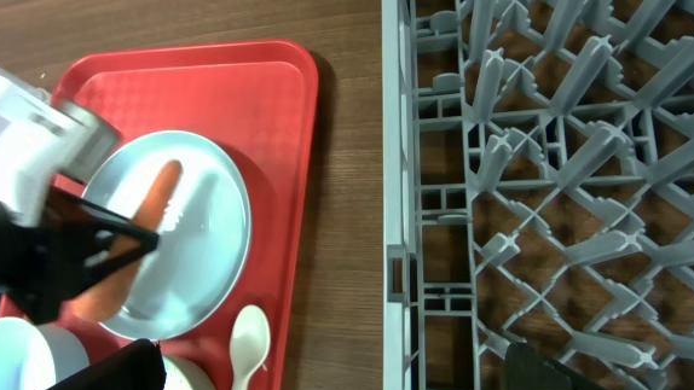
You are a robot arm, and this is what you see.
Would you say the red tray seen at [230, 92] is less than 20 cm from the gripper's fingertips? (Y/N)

N

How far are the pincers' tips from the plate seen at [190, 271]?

27.5 cm

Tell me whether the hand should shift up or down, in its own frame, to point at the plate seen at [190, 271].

down

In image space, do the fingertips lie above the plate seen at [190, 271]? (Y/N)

N

